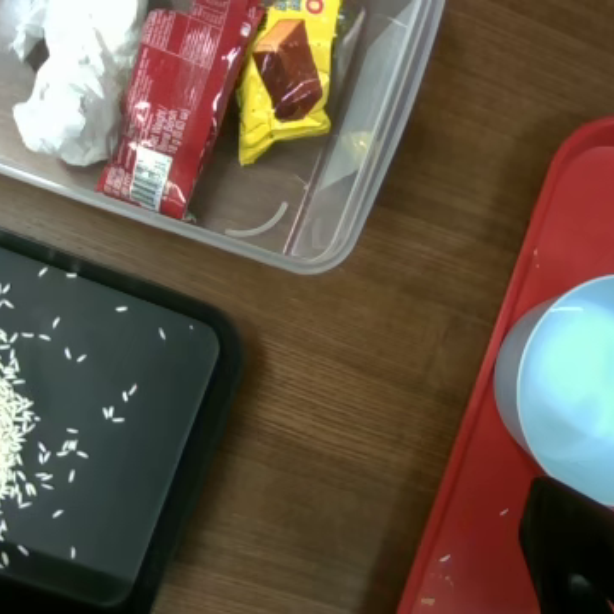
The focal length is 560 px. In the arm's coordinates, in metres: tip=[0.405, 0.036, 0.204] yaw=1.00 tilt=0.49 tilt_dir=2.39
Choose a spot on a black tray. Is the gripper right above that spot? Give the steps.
Black tray: pixel (152, 459)
Where the gripper would land: (220, 381)
Error right in the picture ≈ -0.035 m
Error up in the picture ≈ -0.043 m
Picture right, in the arm's axes = (cos(yaw), sin(yaw)) = (cos(1.00), sin(1.00)) = (0.540, 0.841)
Picture up, in the arm's axes = (-sin(yaw), cos(yaw)) = (-0.841, 0.540)
Move = error right · picture right + error up · picture up = -0.035 · (0.540, 0.841) + (-0.043) · (-0.841, 0.540) = (0.017, -0.053) m
Goal = tip + move = (0.405, 0.036) + (0.017, -0.053) = (0.422, -0.017) m
Distance to move = √(0.017² + (-0.053)²) = 0.056 m
Lined up (within 0.02 m)? 0.056 ≥ 0.02, so no
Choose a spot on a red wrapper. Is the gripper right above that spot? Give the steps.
Red wrapper: pixel (195, 43)
Where the gripper would land: (220, 381)
Error right in the picture ≈ -0.015 m
Error up in the picture ≈ 0.160 m
Picture right, in the arm's axes = (cos(yaw), sin(yaw)) = (cos(1.00), sin(1.00)) = (0.540, 0.841)
Picture up, in the arm's axes = (-sin(yaw), cos(yaw)) = (-0.841, 0.540)
Move = error right · picture right + error up · picture up = -0.015 · (0.540, 0.841) + 0.160 · (-0.841, 0.540) = (-0.143, 0.074) m
Goal = tip + move = (0.405, 0.036) + (-0.143, 0.074) = (0.262, 0.110) m
Distance to move = √((-0.143)² + 0.074²) = 0.161 m
Lined up (within 0.02 m)? 0.161 ≥ 0.02, so no
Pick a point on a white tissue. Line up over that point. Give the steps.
White tissue: pixel (70, 113)
Where the gripper would land: (220, 381)
Error right in the picture ≈ -0.070 m
Error up in the picture ≈ 0.124 m
Picture right, in the arm's axes = (cos(yaw), sin(yaw)) = (cos(1.00), sin(1.00)) = (0.540, 0.841)
Picture up, in the arm's axes = (-sin(yaw), cos(yaw)) = (-0.841, 0.540)
Move = error right · picture right + error up · picture up = -0.070 · (0.540, 0.841) + 0.124 · (-0.841, 0.540) = (-0.142, 0.008) m
Goal = tip + move = (0.405, 0.036) + (-0.142, 0.008) = (0.263, 0.044) m
Distance to move = √((-0.142)² + 0.008²) = 0.142 m
Lined up before the move (within 0.02 m)? 0.142 ≥ 0.02, so no
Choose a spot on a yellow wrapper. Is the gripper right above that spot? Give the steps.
Yellow wrapper: pixel (285, 70)
Where the gripper would land: (220, 381)
Error right in the picture ≈ 0.028 m
Error up in the picture ≈ 0.153 m
Picture right, in the arm's axes = (cos(yaw), sin(yaw)) = (cos(1.00), sin(1.00)) = (0.540, 0.841)
Picture up, in the arm's axes = (-sin(yaw), cos(yaw)) = (-0.841, 0.540)
Move = error right · picture right + error up · picture up = 0.028 · (0.540, 0.841) + 0.153 · (-0.841, 0.540) = (-0.114, 0.106) m
Goal = tip + move = (0.405, 0.036) + (-0.114, 0.106) = (0.291, 0.142) m
Distance to move = √((-0.114)² + 0.106²) = 0.156 m
Lined up (within 0.02 m)? 0.156 ≥ 0.02, so no
